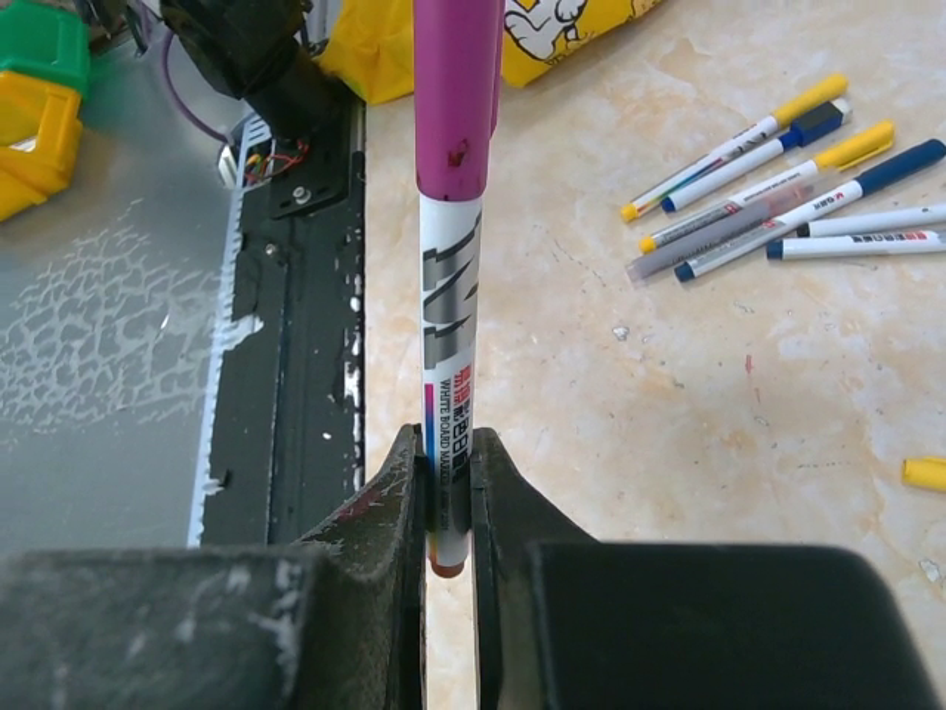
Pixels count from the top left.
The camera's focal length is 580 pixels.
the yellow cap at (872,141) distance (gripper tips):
29.6 centimetres.
